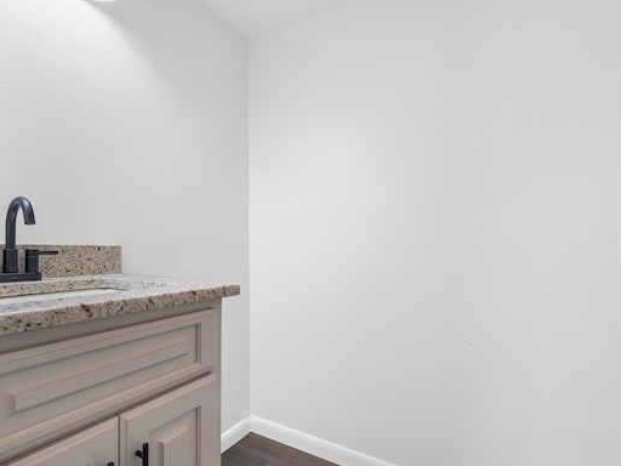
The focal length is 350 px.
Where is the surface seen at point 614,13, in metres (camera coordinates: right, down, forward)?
(1.01, -0.73, 1.26)

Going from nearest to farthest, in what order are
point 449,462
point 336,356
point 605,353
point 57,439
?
point 57,439 → point 605,353 → point 449,462 → point 336,356

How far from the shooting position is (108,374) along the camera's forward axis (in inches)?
26.9

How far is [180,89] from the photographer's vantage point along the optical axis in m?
1.61

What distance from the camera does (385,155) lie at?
166 cm

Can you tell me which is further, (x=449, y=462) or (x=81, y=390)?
(x=449, y=462)

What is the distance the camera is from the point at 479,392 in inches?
57.3

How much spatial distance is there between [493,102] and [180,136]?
1.34 meters

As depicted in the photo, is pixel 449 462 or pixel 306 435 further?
pixel 306 435

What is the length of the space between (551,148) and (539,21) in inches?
18.7

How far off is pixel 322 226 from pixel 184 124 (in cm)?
83

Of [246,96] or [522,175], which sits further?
[246,96]

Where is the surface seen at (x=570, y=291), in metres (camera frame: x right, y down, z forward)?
(0.93, 0.21, 1.32)

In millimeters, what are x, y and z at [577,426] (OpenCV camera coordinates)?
(946, 690, 1296)

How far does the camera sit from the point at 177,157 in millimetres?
1590

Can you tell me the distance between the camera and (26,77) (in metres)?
1.07

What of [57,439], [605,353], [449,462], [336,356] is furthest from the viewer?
[336,356]

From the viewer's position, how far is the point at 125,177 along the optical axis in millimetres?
1363

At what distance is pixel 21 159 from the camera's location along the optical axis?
3.46ft

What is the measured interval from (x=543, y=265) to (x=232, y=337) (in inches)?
57.5

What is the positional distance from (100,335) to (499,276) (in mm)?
1391

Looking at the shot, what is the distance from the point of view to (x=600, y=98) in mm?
1281

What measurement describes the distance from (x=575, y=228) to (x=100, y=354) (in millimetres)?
1528
